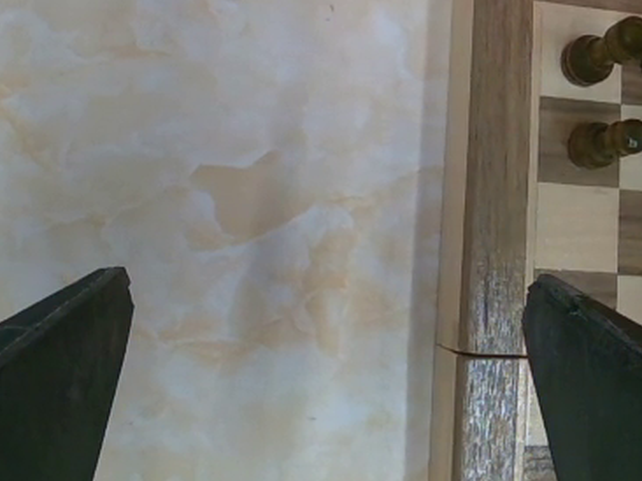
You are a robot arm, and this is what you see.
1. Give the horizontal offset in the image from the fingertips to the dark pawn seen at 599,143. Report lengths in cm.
Right 9.0 centimeters
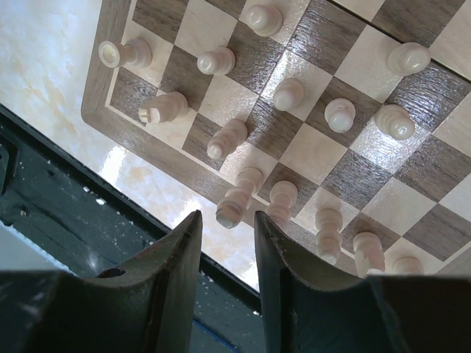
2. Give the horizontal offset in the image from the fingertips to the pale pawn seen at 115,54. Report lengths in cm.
Left 6.1 centimeters
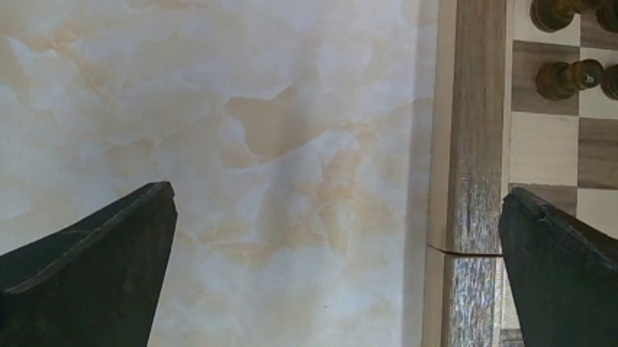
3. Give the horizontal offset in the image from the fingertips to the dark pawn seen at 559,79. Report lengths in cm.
Right 8.9 centimeters
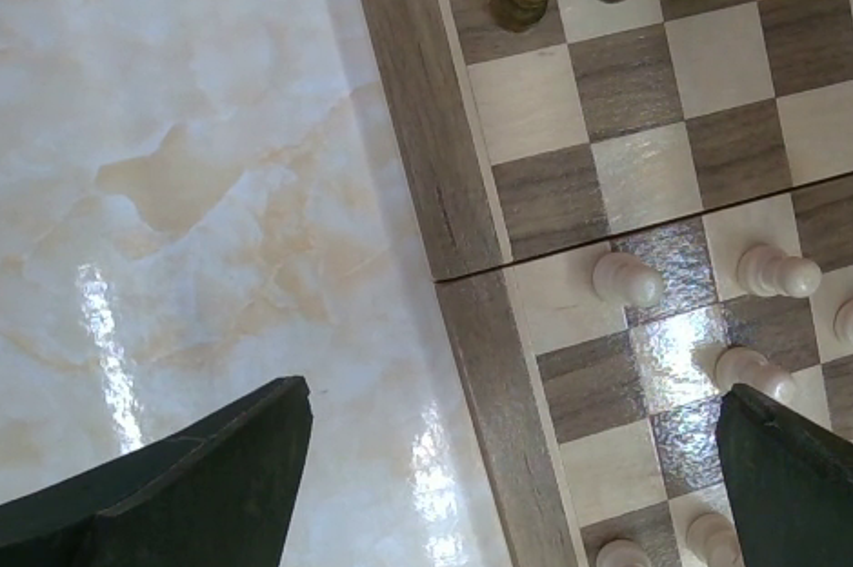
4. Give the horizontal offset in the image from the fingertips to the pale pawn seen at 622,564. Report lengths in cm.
Right 3.6 centimeters
